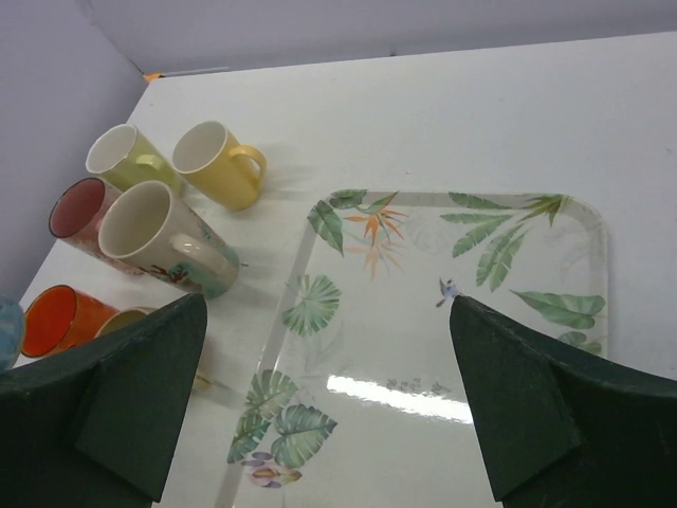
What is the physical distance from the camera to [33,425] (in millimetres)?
64

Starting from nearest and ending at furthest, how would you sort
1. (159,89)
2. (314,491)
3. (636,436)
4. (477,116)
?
(636,436), (314,491), (477,116), (159,89)

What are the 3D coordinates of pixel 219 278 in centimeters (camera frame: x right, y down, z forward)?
(-13.8, 3.1, 49.0)

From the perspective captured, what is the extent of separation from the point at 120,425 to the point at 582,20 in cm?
62.4

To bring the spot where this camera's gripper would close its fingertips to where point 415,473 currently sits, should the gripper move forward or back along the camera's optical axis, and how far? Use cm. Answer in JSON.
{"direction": "forward", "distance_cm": 19.5}

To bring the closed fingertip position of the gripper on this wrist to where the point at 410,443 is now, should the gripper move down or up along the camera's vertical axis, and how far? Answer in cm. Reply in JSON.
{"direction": "down", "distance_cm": 14.6}

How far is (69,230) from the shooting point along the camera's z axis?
49.4cm

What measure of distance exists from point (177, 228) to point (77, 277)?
1.059 ft

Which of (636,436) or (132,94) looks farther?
(132,94)

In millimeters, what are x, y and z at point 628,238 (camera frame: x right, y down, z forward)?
(266, -13, 374)

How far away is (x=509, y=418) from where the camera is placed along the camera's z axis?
10.1 centimetres

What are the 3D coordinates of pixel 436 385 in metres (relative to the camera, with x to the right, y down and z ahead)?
(0.089, 0.119, 0.370)

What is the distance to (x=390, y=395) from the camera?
38.0 centimetres

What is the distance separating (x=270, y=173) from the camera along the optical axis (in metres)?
0.579

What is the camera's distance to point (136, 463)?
0.319ft

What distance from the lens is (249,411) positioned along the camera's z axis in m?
0.413

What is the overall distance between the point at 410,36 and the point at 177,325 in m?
0.595

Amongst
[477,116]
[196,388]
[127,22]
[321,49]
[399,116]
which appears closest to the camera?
[196,388]

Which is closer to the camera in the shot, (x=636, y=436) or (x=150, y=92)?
(x=636, y=436)

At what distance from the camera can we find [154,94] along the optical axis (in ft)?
2.573

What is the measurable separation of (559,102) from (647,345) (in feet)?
0.917

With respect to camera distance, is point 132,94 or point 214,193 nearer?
point 214,193

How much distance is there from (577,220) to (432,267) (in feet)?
0.471

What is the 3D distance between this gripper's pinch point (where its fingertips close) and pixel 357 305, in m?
0.290

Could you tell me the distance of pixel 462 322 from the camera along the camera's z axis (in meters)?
0.136

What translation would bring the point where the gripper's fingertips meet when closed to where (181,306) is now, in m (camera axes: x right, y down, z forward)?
(-0.045, -0.002, -0.021)

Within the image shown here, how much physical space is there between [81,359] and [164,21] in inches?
30.67
